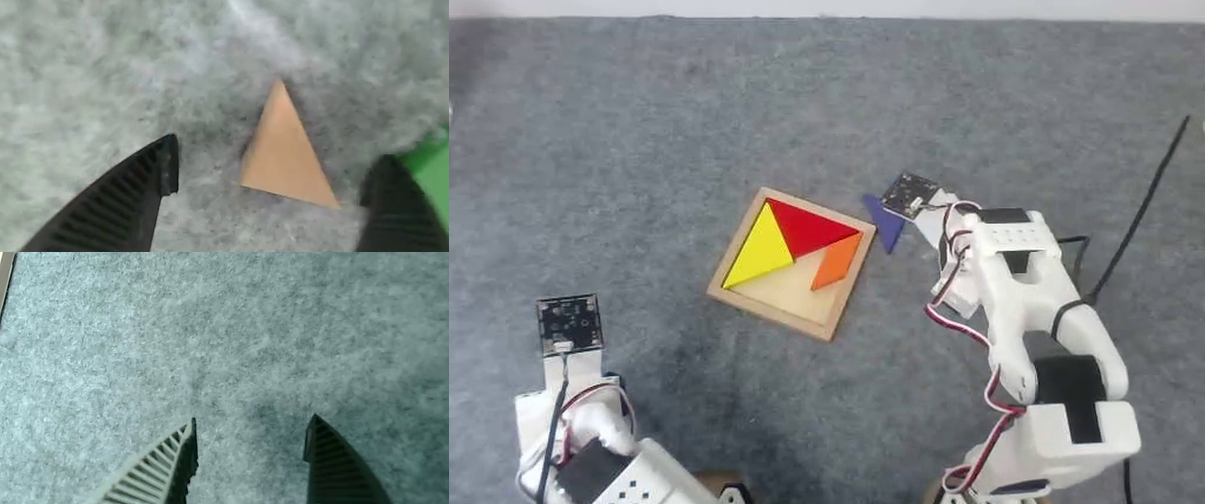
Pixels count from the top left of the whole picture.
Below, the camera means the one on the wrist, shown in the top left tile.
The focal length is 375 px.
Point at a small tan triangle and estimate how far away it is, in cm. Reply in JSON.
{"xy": [285, 153], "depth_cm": 11.4}
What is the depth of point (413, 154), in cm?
12.4
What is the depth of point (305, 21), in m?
0.107
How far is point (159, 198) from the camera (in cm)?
11.1
